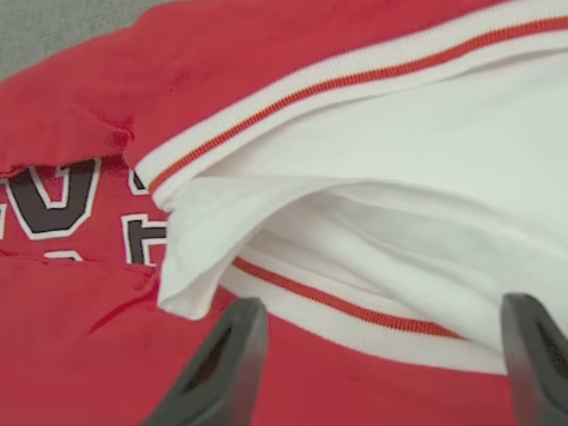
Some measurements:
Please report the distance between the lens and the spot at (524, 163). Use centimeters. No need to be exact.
~14 centimeters

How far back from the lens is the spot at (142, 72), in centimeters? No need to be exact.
~21 centimeters

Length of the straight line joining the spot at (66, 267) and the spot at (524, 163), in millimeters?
~168 millimeters

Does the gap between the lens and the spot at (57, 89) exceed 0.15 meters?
yes

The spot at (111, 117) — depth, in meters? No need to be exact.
~0.22 meters

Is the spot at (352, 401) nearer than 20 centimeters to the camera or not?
yes

